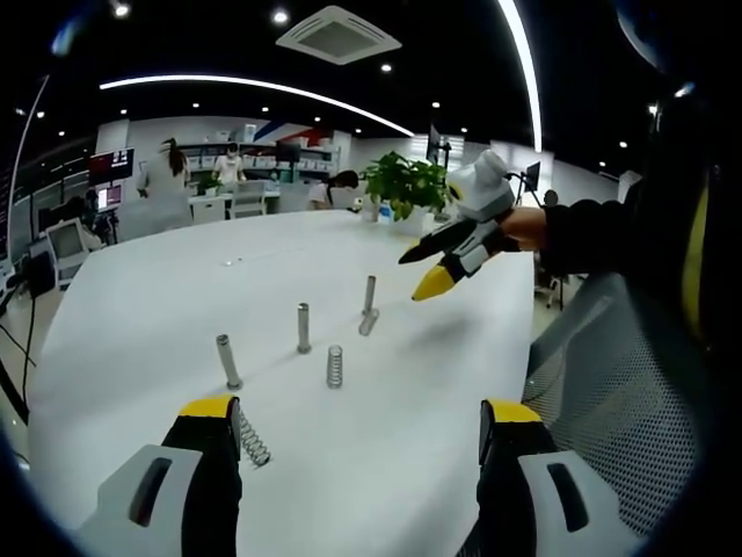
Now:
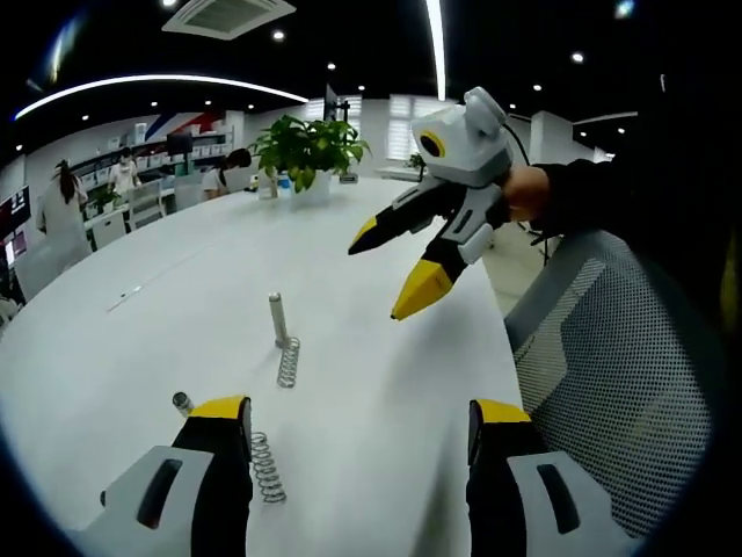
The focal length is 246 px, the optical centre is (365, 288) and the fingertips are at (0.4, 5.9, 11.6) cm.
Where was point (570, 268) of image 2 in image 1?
[586, 305]
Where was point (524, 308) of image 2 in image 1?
[547, 336]
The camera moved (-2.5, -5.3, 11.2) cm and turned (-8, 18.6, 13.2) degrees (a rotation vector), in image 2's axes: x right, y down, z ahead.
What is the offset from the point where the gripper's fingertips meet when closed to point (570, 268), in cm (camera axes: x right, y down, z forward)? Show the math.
In image 1: (586, 305)
Lens distortion: too large to triangulate
Depth by eye ~ 20.8 cm
Right of the camera ~ 23.6 cm
Down from the camera ~ -2.3 cm
From the fingertips = (right, down, depth) - fingertips = (23.6, -2.3, 20.8) - (0.4, 5.9, 11.6) = (23.2, -8.2, 9.2) cm
Between the fingers? no
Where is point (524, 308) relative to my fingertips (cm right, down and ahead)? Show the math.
In image 1: (547, 336)
Lens distortion: too large to triangulate
Depth by eye ~ 26.8 cm
Right of the camera ~ 20.5 cm
Down from the camera ~ 2.5 cm
From the fingertips = (right, down, depth) - fingertips = (20.5, 2.5, 26.8) - (0.4, 5.9, 11.6) = (20.1, -3.4, 15.2) cm
Between the fingers? no
